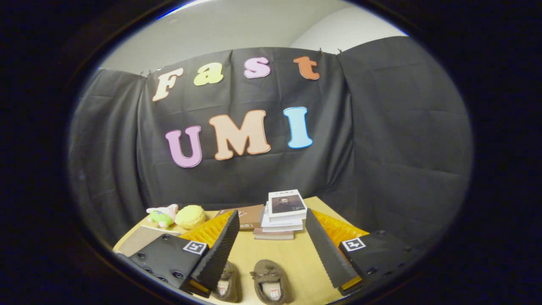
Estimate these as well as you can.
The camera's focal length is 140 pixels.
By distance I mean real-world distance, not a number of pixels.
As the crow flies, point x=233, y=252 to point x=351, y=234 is 20 inches.
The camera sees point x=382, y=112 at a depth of 24 inches.
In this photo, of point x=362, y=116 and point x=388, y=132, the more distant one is point x=362, y=116.
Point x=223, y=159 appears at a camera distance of 35 inches.
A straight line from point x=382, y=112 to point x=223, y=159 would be 42 inches long.
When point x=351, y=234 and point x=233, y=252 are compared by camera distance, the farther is point x=233, y=252.
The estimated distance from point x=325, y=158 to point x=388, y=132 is 18 inches.
